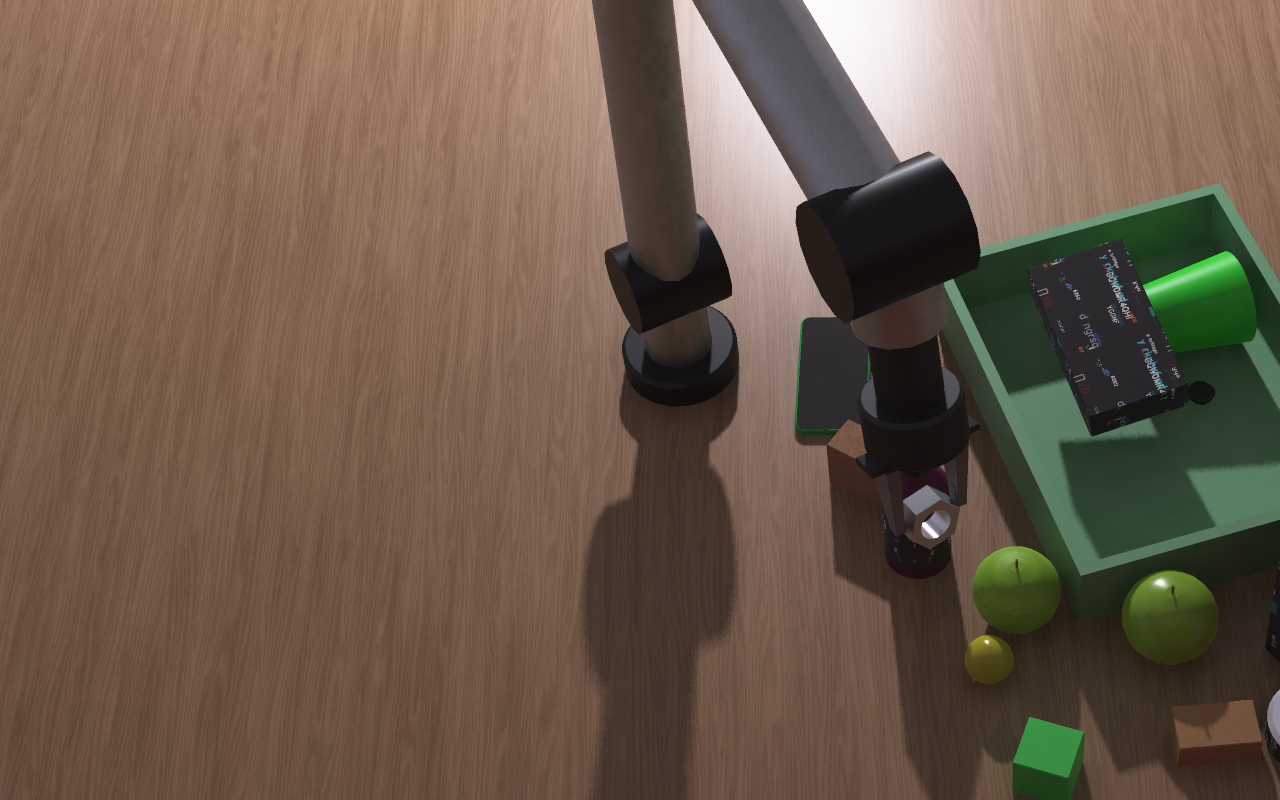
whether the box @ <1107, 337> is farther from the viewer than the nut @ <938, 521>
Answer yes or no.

yes

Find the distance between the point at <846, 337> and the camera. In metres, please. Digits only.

2.35

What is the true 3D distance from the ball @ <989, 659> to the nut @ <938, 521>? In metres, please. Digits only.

0.34

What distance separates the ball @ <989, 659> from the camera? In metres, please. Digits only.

2.06

